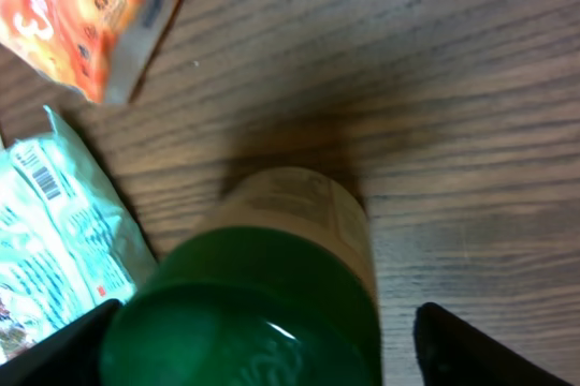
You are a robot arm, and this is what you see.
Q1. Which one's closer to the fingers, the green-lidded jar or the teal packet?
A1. the green-lidded jar

